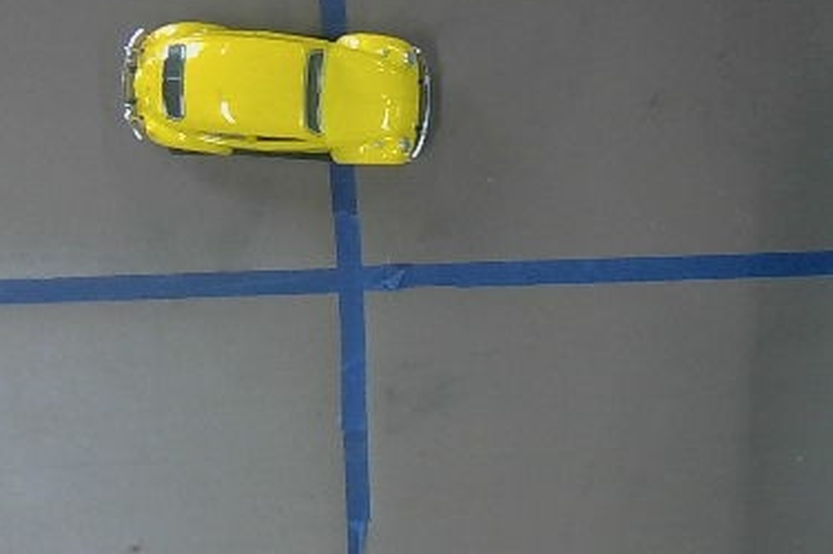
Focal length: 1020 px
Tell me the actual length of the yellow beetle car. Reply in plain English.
That's around 114 mm.
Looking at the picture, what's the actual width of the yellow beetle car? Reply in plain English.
My estimate is 43 mm.
